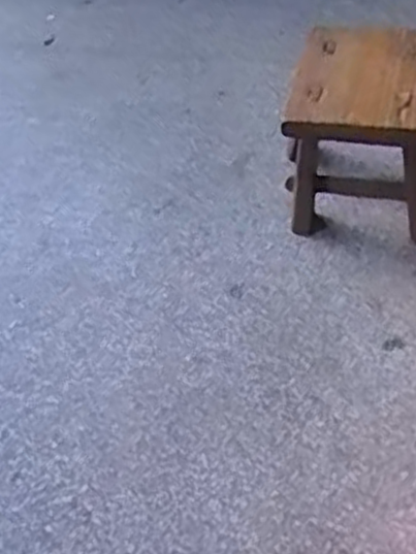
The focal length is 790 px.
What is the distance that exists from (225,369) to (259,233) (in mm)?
220

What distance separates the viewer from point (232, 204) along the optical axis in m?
1.07

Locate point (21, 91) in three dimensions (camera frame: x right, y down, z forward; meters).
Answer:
(-0.320, -0.318, 1.317)

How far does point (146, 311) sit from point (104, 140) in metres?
0.36

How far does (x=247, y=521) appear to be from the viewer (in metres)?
0.77

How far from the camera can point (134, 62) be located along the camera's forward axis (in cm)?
133.9

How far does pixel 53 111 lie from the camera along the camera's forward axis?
1278 mm

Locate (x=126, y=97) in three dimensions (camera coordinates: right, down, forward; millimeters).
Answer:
(-134, -296, 1275)

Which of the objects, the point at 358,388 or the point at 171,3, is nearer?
the point at 358,388

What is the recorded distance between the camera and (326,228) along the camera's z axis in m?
1.03

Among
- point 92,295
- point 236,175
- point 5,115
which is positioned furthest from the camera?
point 5,115

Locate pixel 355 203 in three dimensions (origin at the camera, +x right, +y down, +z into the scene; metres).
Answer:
(0.197, -0.099, 1.058)

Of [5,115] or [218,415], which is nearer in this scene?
[218,415]

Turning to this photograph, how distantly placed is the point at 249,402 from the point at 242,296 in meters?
0.15

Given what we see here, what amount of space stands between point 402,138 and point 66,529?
538mm

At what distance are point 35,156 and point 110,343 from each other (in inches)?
16.01

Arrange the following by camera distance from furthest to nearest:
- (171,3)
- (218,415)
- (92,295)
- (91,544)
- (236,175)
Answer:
(171,3) > (236,175) > (92,295) > (218,415) > (91,544)

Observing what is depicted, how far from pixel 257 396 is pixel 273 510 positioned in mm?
127

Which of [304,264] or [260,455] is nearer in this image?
[260,455]

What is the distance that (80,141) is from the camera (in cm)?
120.6

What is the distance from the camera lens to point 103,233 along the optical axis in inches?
41.54

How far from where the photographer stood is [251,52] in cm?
132.1

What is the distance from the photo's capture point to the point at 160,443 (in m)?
0.83
